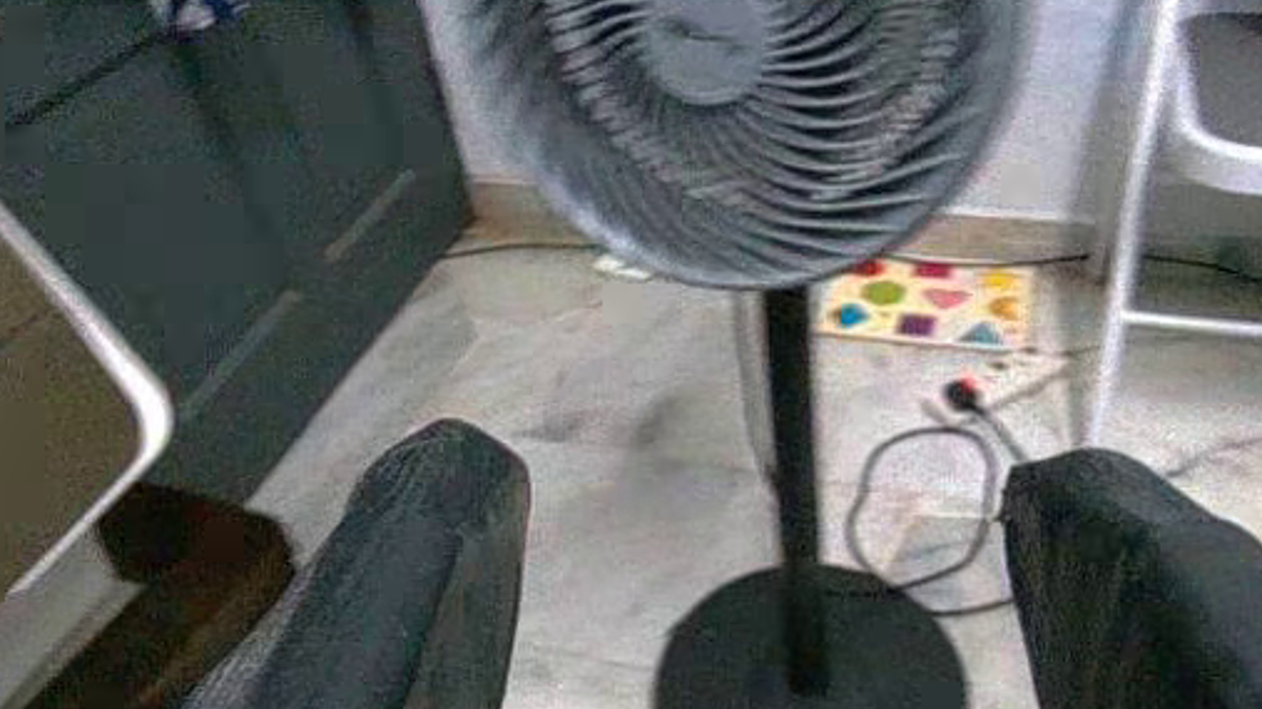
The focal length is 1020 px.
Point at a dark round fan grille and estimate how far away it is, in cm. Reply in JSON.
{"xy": [750, 46], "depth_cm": 43.1}
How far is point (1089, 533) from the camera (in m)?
0.083
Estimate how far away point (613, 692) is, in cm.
98.1
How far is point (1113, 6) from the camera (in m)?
1.164
